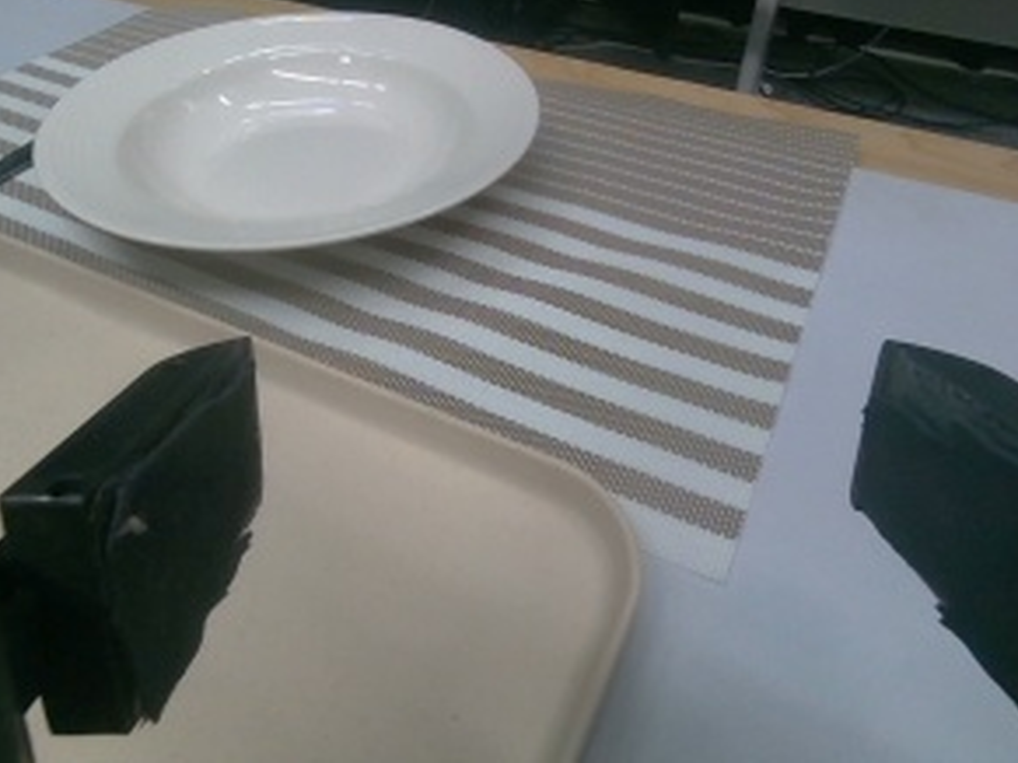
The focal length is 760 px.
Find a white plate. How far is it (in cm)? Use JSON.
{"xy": [288, 131], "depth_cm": 37.1}
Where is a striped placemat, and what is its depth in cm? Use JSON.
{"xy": [578, 313], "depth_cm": 28.4}
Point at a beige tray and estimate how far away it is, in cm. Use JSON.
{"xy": [418, 628], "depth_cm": 19.4}
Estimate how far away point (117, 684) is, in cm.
6.6
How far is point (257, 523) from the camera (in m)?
0.216
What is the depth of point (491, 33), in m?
1.748
